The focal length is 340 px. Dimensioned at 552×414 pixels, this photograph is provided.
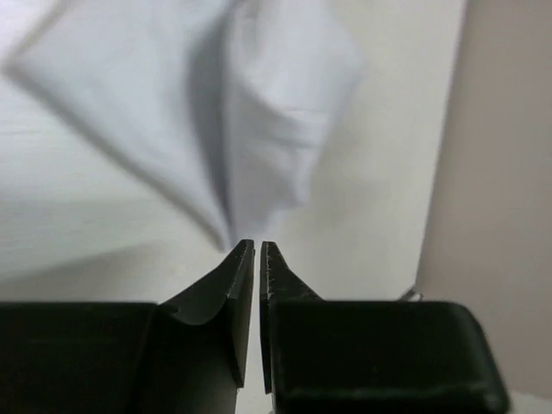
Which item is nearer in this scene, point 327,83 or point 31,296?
point 31,296

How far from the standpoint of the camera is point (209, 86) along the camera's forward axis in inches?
8.50

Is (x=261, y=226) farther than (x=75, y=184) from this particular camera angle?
Yes

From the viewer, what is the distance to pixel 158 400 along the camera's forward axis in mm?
36

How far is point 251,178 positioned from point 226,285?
0.174m

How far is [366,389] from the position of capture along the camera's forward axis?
28 millimetres

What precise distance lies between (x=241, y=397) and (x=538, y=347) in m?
0.775

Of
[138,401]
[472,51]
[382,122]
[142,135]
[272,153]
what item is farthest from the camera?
[472,51]

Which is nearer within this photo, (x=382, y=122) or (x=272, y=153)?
(x=272, y=153)

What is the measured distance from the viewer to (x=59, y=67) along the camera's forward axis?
15.0 cm

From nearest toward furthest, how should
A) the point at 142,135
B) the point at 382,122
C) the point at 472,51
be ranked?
the point at 142,135 → the point at 382,122 → the point at 472,51

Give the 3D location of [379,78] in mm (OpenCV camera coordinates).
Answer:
(135, -160, 410)

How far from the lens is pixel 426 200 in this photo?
70.1cm

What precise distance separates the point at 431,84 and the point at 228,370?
631 millimetres

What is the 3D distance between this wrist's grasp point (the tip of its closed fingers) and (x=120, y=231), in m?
0.088

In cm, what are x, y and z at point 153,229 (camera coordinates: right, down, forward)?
(-7.0, 1.2, 20.6)

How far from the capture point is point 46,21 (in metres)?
0.143

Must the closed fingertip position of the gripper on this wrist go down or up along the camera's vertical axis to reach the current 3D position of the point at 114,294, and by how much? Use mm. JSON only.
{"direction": "down", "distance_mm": 32}

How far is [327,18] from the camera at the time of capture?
28.8 centimetres

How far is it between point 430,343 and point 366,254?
1.598 ft

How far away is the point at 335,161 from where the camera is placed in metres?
0.365

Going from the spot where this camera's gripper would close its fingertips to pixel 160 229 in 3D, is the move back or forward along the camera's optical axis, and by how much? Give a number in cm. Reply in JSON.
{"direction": "forward", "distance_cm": 6.1}

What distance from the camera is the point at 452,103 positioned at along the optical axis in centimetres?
67.3

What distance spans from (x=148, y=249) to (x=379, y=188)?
366 mm

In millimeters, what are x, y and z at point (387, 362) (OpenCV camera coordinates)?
(11, 14, 30)

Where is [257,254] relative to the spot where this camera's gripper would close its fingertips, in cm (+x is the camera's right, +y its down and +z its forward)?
(-0.5, 1.9, 12.9)

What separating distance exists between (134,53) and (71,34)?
30mm
